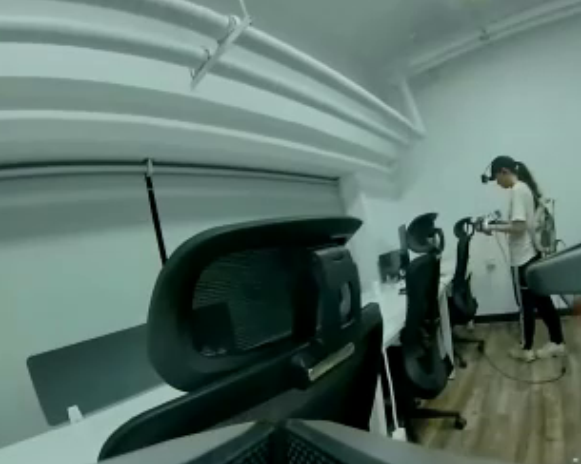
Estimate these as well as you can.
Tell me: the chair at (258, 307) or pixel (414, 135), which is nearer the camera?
The chair at (258, 307) is the nearer one.
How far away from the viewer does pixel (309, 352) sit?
I'd say 291 mm.
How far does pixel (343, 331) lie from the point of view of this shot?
The camera is 303 mm from pixel (343, 331).
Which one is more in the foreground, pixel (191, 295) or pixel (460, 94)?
Pixel (191, 295) is closest.
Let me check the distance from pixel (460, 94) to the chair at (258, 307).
Best guess: 3253 mm.
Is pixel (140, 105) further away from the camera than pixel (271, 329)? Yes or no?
yes
